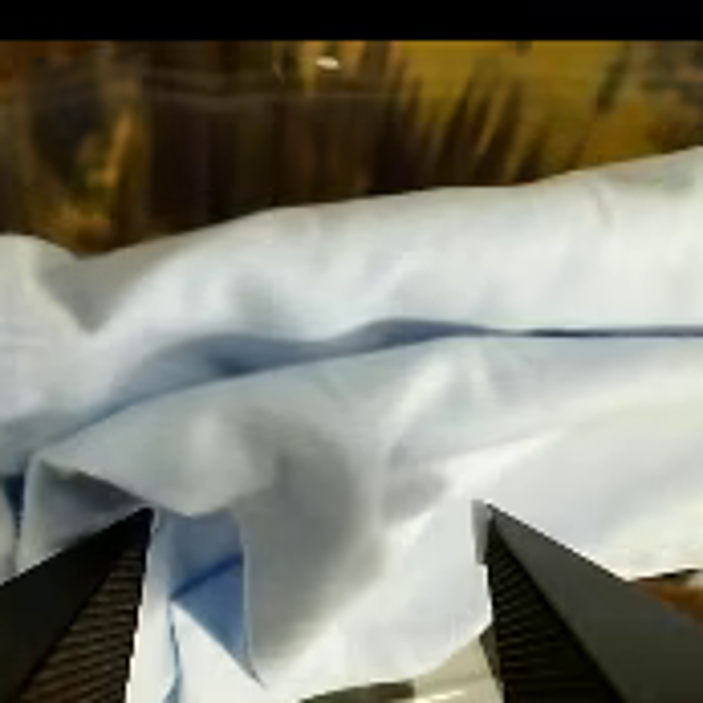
- Give me the depth of the surface at <404, 67>. (Unit: inches) Format: JSON
- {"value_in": 7.1}
- Estimate depth: the surface at <550, 152>. (Unit: inches) Format: JSON
- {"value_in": 8.0}
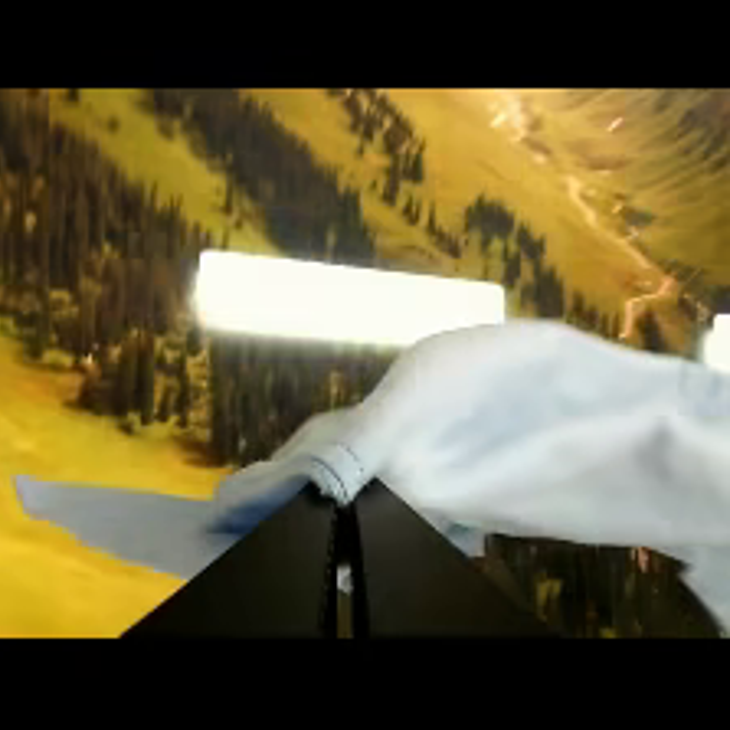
- Give me the depth of the surface at <207, 335>. (Unit: inches) Format: JSON
- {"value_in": 18.0}
- Estimate depth: the surface at <211, 289>. (Unit: inches) Format: JSON
- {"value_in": 18.1}
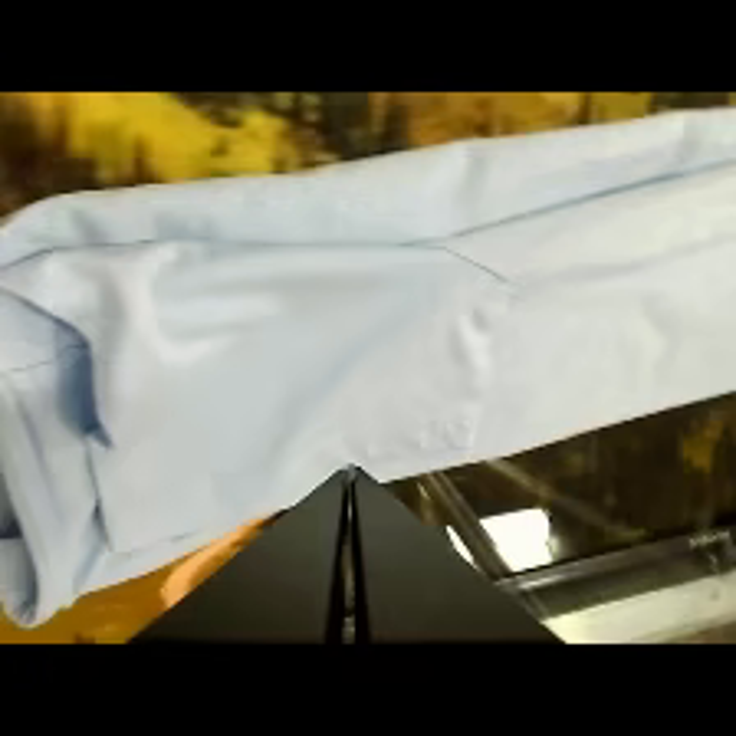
- Give me the depth of the surface at <31, 159>. (Unit: inches) Format: JSON
- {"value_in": 11.3}
- Estimate depth: the surface at <251, 392>. (Unit: inches) Format: JSON
- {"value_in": 13.5}
